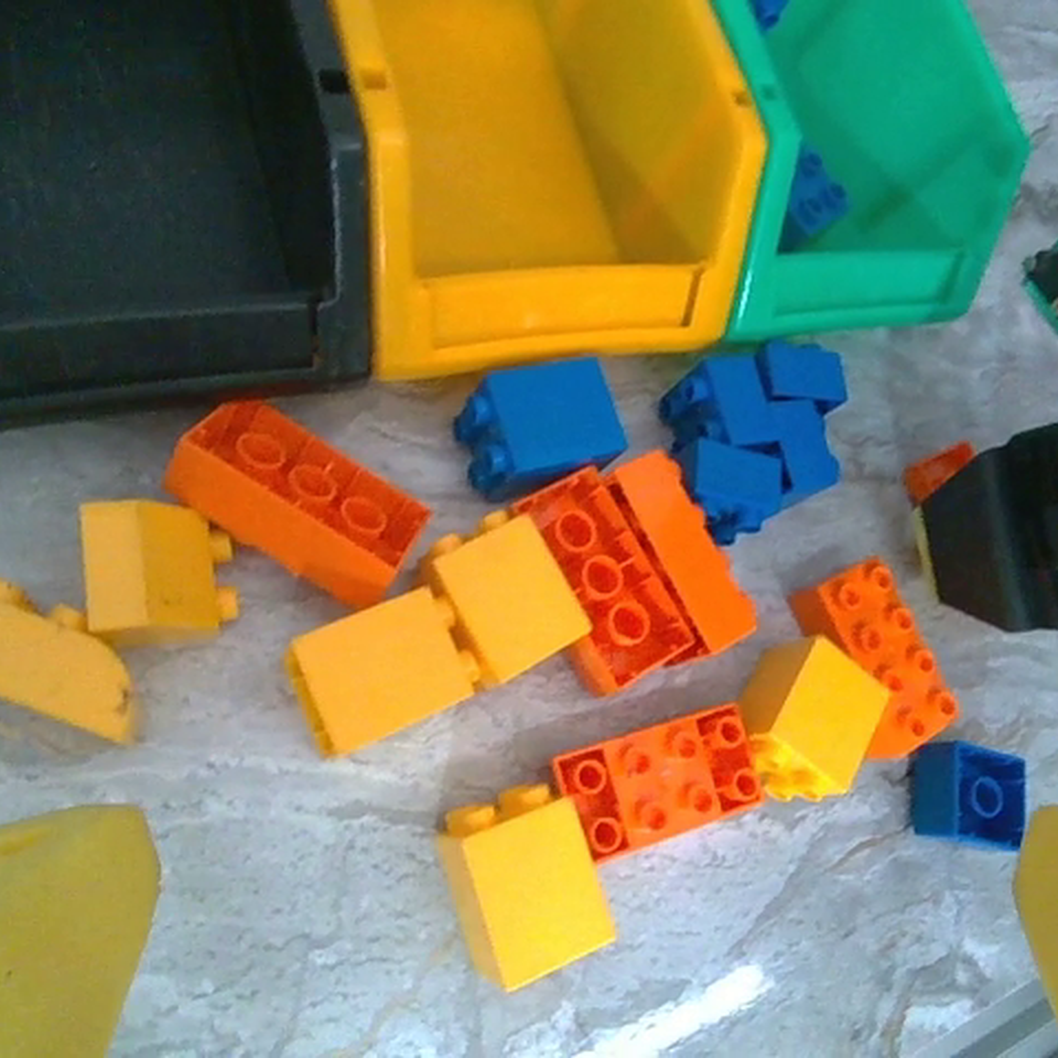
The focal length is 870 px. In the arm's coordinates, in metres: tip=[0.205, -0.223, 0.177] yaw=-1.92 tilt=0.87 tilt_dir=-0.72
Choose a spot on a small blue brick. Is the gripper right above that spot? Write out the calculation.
Small blue brick: at (966, 787)
Going straight down, the gripper lands at: (353, 847)
Offset right in the image ≈ 0.200 m
Offset up in the image ≈ 0.018 m
Image right, in the arm's axes = (cos(yaw), sin(yaw)) = (cos(-1.92), sin(-1.92)) = (-0.342, -0.940)
Image up, in the arm's axes = (-sin(yaw), cos(yaw)) = (0.940, -0.342)
Move = offset right · image right + offset up · image up = 0.200 · (-0.342, -0.940) + 0.018 · (0.940, -0.342) = (-0.051, -0.194) m
New position = tip + move = (0.205, -0.223) + (-0.051, -0.194) = (0.154, -0.417) m
Length of the move = √((-0.051)² + (-0.194)²) = 0.201 m
Lined up (within 0.02 m)? 0.201 ≥ 0.02, so no
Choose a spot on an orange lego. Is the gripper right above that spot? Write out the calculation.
Orange lego: at (281, 490)
Going straight down, the gripper lands at: (353, 847)
Offset right in the image ≈ -0.030 m
Offset up in the image ≈ 0.091 m
Image right, in the arm's axes = (cos(yaw), sin(yaw)) = (cos(-1.92), sin(-1.92)) = (-0.342, -0.940)
Image up, in the arm's axes = (-sin(yaw), cos(yaw)) = (0.940, -0.342)
Move = offset right · image right + offset up · image up = -0.030 · (-0.342, -0.940) + 0.091 · (0.940, -0.342) = (0.096, -0.003) m
New position = tip + move = (0.205, -0.223) + (0.096, -0.003) = (0.301, -0.226) m
Length of the move = √(0.096² + (-0.003)²) = 0.096 m
Lined up (within 0.02 m)? 0.096 ≥ 0.02, so no
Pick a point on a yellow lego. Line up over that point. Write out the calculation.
Yellow lego: at (525, 887)
Going straight down, the gripper lands at: (353, 847)
Offset right in the image ≈ 0.039 m
Offset up in the image ≈ -0.009 m
Image right, in the arm's axes = (cos(yaw), sin(yaw)) = (cos(-1.92), sin(-1.92)) = (-0.342, -0.940)
Image up, in the arm's axes = (-sin(yaw), cos(yaw)) = (0.940, -0.342)
Move = offset right · image right + offset up · image up = 0.039 · (-0.342, -0.940) + (-0.009) · (0.940, -0.342) = (-0.022, -0.034) m
New position = tip + move = (0.205, -0.223) + (-0.022, -0.034) = (0.183, -0.257) m
Length of the move = √((-0.022)² + (-0.034)²) = 0.040 m
Lined up already (within 0.02 m)? 0.040 ≥ 0.02, so no
